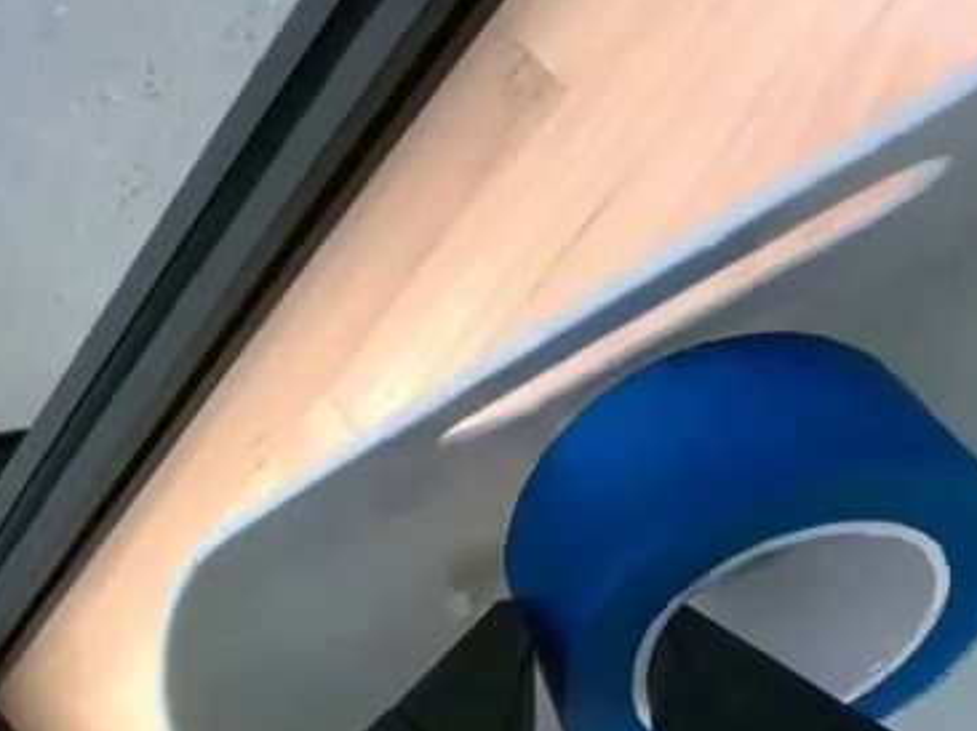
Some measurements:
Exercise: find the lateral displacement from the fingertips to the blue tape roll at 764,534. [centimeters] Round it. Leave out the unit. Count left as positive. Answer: -2
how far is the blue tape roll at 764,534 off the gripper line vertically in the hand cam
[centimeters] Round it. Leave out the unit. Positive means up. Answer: 2
